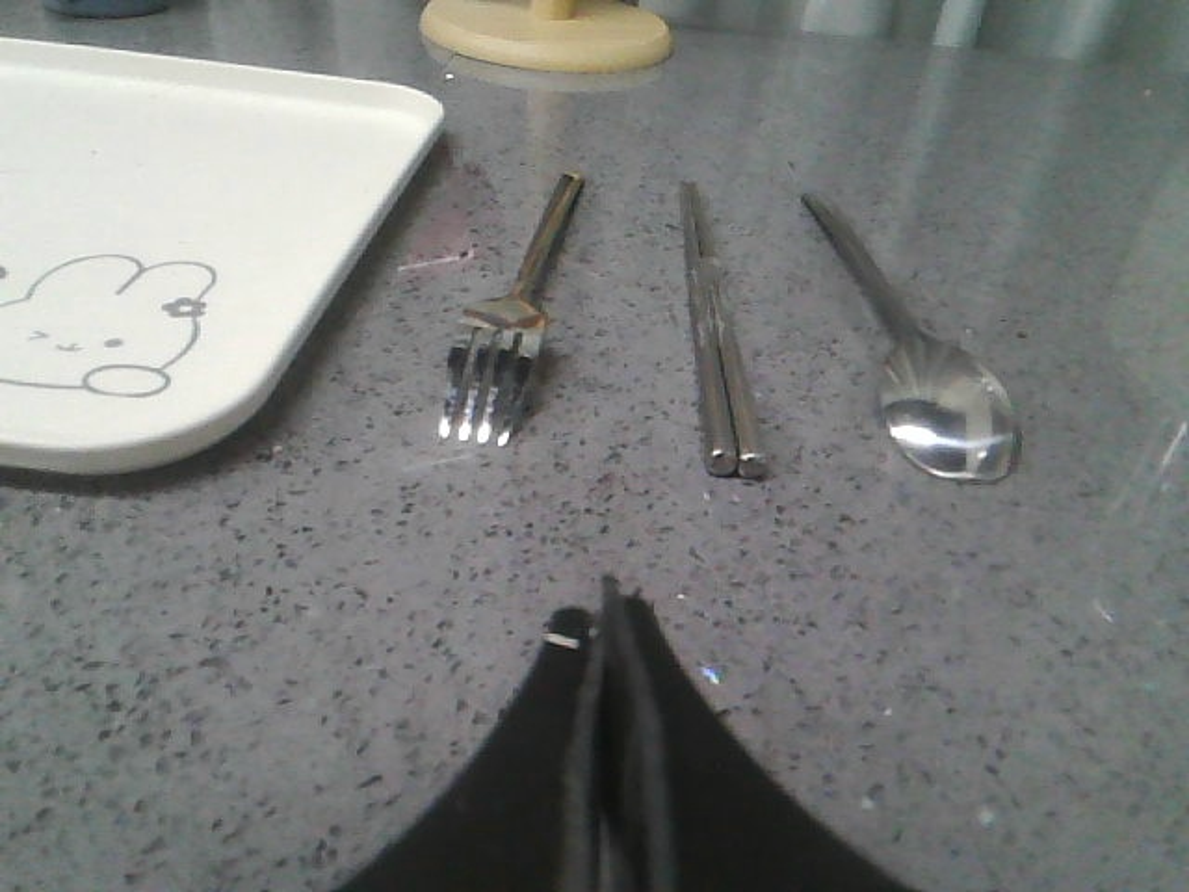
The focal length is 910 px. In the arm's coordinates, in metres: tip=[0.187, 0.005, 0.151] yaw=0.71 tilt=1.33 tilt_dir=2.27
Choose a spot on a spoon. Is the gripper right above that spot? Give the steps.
Spoon: pixel (948, 409)
Where the gripper would land: (601, 868)
Gap right in the picture ≈ 0.094 m
Gap up in the picture ≈ 0.128 m
Picture right, in the arm's axes = (cos(yaw), sin(yaw)) = (cos(0.71), sin(0.71)) = (0.758, 0.652)
Picture up, in the arm's axes = (-sin(yaw), cos(yaw)) = (-0.652, 0.758)
Move = gap right × picture right + gap up × picture up = 0.094 × (0.758, 0.652) + 0.128 × (-0.652, 0.758) = (-0.012, 0.158) m
Target = tip + move = (0.187, 0.005) + (-0.012, 0.158) = (0.175, 0.163) m
Distance to move = √((-0.012)² + 0.158²) = 0.158 m
Lined up (within 0.02 m)? 0.158 ≥ 0.02, so no
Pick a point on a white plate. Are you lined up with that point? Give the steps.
White plate: pixel (192, 203)
Where the gripper would land: (601, 868)
Gap right in the picture ≈ -0.139 m
Gap up in the picture ≈ 0.225 m
Picture right, in the arm's axes = (cos(yaw), sin(yaw)) = (cos(0.71), sin(0.71)) = (0.758, 0.652)
Picture up, in the arm's axes = (-sin(yaw), cos(yaw)) = (-0.652, 0.758)
Move = gap right × picture right + gap up × picture up = -0.139 × (0.758, 0.652) + 0.225 × (-0.652, 0.758) = (-0.252, 0.080) m
Target = tip + move = (0.187, 0.005) + (-0.252, 0.080) = (-0.065, 0.085) m
Distance to move = √((-0.252)² + 0.080²) = 0.264 m
Lined up (within 0.02 m)? 0.264 ≥ 0.02, so no
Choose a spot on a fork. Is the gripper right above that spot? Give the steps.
Fork: pixel (496, 348)
Where the gripper would land: (601, 868)
Gap right in the picture ≈ -0.026 m
Gap up in the picture ≈ 0.124 m
Picture right, in the arm's axes = (cos(yaw), sin(yaw)) = (cos(0.71), sin(0.71)) = (0.758, 0.652)
Picture up, in the arm's axes = (-sin(yaw), cos(yaw)) = (-0.652, 0.758)
Move = gap right × picture right + gap up × picture up = -0.026 × (0.758, 0.652) + 0.124 × (-0.652, 0.758) = (-0.101, 0.077) m
Target = tip + move = (0.187, 0.005) + (-0.101, 0.077) = (0.086, 0.082) m
Distance to move = √((-0.101)² + 0.077²) = 0.127 m
Lined up (within 0.02 m)? 0.127 ≥ 0.02, so no
